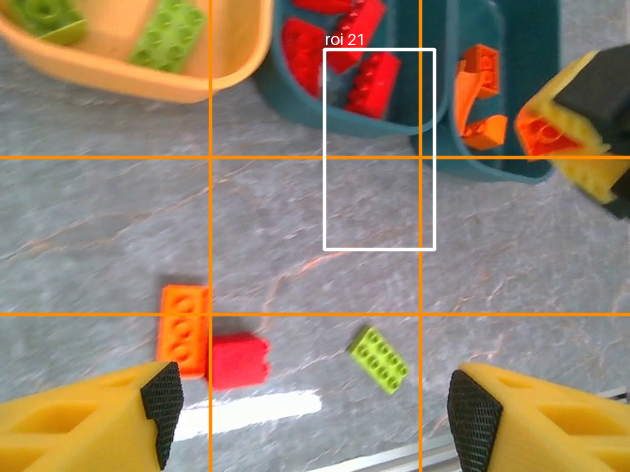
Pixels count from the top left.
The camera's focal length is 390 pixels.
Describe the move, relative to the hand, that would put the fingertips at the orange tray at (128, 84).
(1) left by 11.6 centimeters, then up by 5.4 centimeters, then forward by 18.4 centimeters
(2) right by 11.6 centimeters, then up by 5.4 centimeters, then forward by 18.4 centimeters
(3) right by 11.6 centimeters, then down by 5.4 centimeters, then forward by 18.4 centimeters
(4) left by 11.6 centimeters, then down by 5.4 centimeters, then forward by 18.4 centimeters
1
